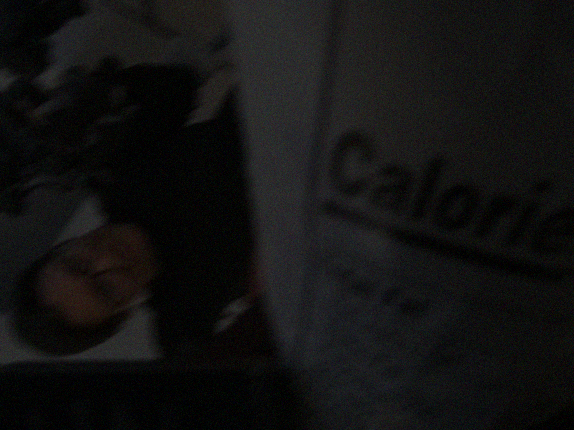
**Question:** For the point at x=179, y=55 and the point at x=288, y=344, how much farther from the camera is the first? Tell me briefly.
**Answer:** The difference in camera distance, the point at x=179, y=55 minus the point at x=288, y=344, is 30.6 inches.

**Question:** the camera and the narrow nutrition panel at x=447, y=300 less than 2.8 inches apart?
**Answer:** Yes.

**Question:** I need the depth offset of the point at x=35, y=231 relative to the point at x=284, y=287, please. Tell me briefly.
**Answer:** With the point at x=284, y=287 set to zero depth, the point at x=35, y=231 sits at 69.1 inches.

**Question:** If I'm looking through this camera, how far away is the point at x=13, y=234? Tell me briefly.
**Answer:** The distance between the lens and the point at x=13, y=234 is 70.4 inches.

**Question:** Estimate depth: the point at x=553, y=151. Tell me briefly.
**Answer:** The point at x=553, y=151 sits 1.5 inches from the camera.

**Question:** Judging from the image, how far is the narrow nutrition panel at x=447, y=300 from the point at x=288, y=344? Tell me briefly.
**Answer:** From the narrow nutrition panel at x=447, y=300 to the point at x=288, y=344 it is 1.1 inches.

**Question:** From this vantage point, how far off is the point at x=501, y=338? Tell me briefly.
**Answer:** The point at x=501, y=338 is at a depth of 1.8 inches.

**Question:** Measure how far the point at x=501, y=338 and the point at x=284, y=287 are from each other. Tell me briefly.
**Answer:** The distance from the point at x=501, y=338 to the point at x=284, y=287 is 1.2 inches.

